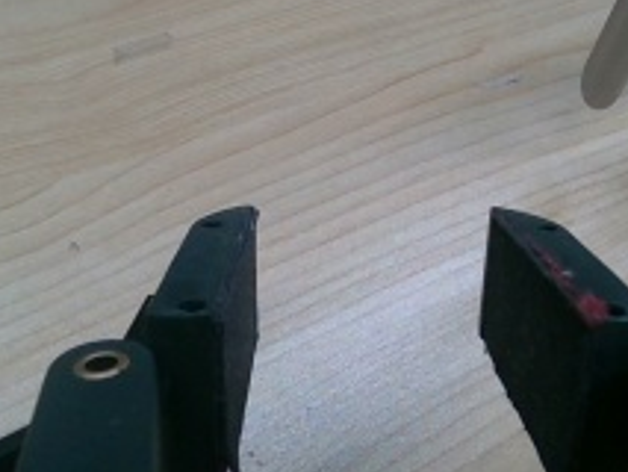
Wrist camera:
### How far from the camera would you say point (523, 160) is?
19.5 cm

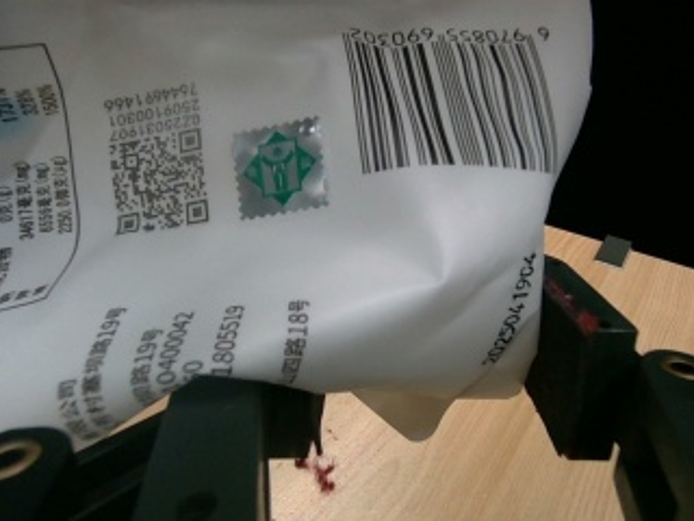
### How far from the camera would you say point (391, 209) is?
6.6 cm

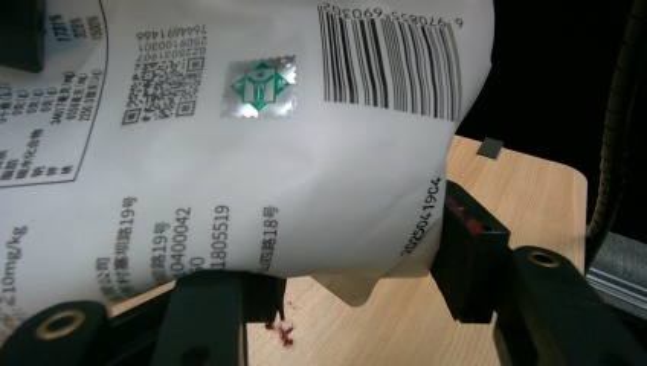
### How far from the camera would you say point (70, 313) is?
5.2 cm

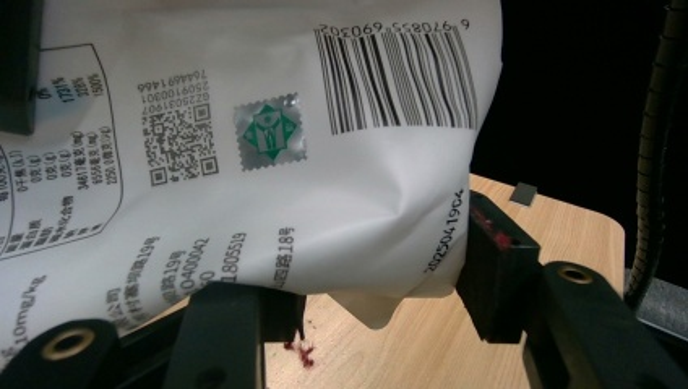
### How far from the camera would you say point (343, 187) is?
6.7 cm

